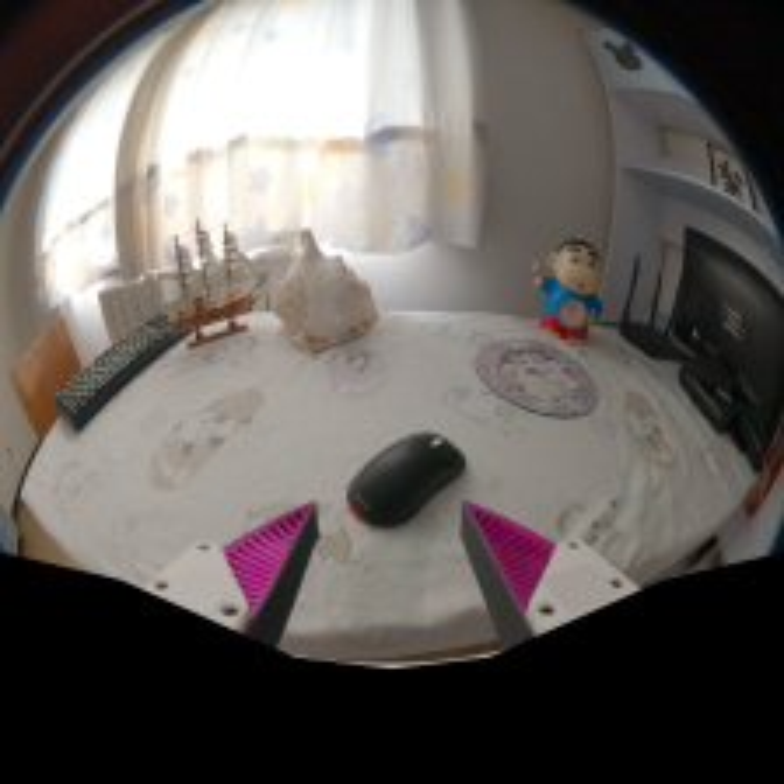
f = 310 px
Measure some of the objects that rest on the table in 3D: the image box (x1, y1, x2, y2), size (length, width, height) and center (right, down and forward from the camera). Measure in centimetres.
black computer mouse: [346, 434, 466, 528], [11.2, 5.8, 3.2], [1.4, 8.0, 27.6] cm

